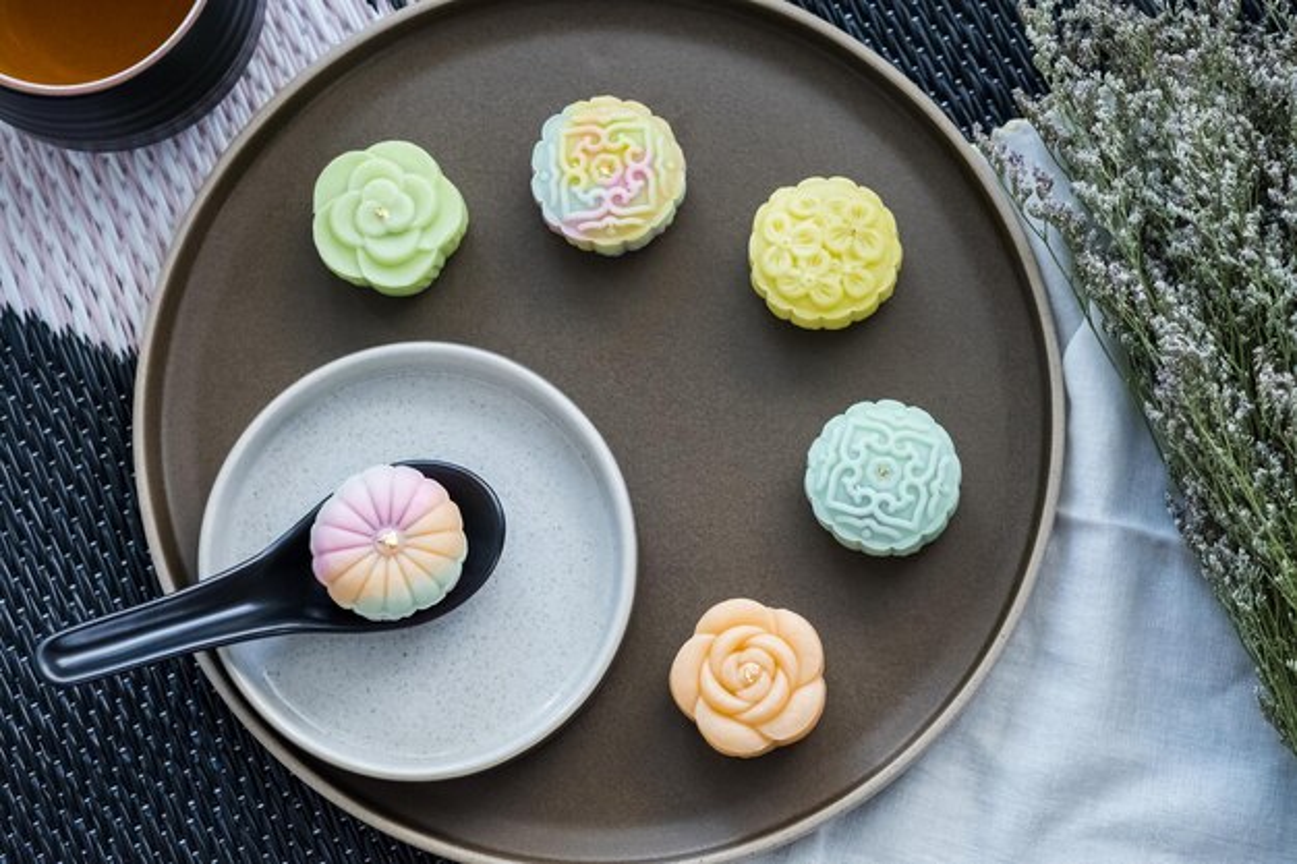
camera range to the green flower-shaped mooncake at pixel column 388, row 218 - 30.5 in.
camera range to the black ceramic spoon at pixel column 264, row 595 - 30.2 in.
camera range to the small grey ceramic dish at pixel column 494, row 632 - 30.8 in.
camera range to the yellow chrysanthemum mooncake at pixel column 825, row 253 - 30.3 in.
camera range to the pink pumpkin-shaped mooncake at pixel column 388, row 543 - 29.5 in.
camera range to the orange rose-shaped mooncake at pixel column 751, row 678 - 29.8 in.
